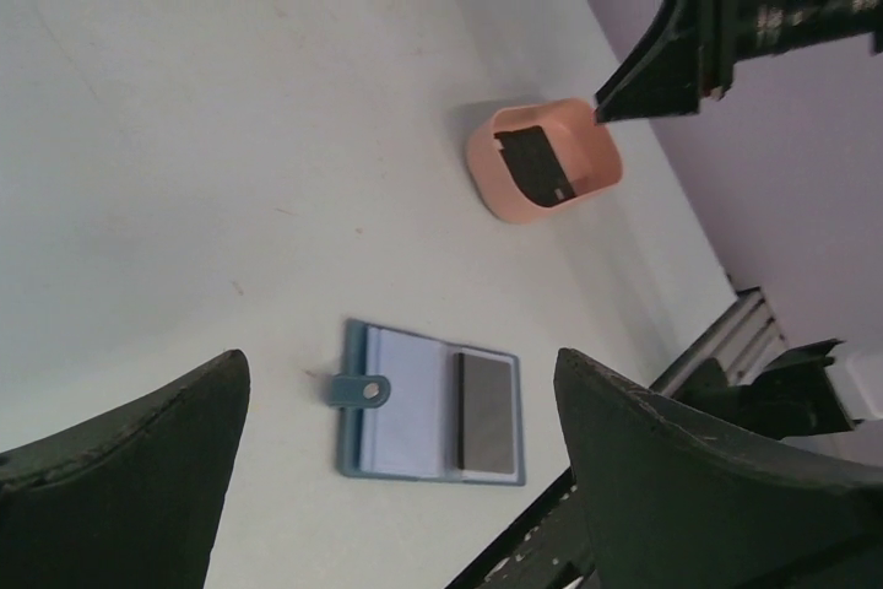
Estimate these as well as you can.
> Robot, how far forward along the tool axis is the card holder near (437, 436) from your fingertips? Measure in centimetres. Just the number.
8
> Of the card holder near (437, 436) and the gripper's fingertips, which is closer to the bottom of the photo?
the card holder near (437, 436)
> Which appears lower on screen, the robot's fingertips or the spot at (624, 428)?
the spot at (624, 428)
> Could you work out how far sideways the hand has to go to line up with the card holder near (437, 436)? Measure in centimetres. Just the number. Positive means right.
+2
